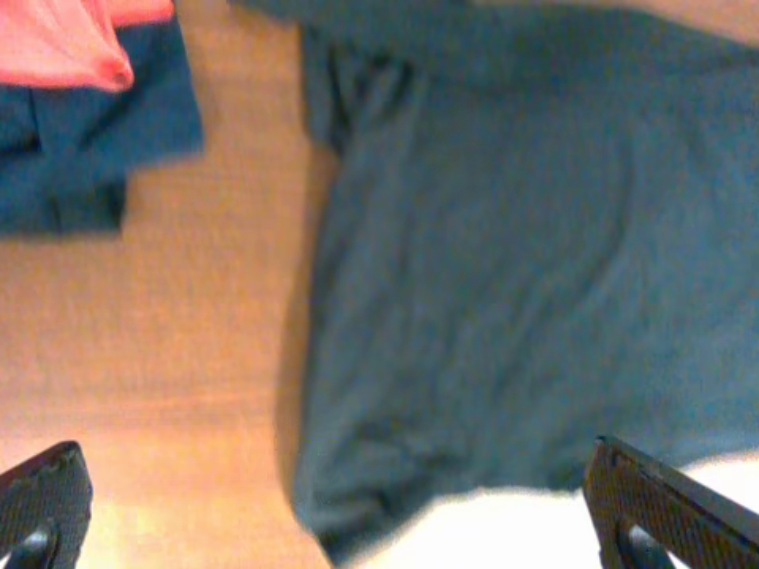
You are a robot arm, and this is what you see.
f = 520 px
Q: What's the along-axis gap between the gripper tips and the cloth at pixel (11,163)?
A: 23.5 cm.
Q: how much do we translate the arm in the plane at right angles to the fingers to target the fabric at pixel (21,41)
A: 16.9 cm to the left and 7.0 cm up.
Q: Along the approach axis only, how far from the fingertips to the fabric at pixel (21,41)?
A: 22.6 cm.
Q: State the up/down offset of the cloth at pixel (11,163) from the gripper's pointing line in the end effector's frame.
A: 0.4 cm up.
